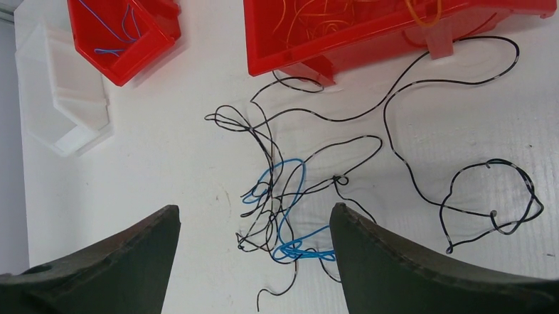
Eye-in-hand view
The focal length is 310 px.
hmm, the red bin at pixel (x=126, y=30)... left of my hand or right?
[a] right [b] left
b

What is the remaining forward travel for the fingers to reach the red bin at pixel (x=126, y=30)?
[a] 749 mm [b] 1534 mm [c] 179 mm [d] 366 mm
d

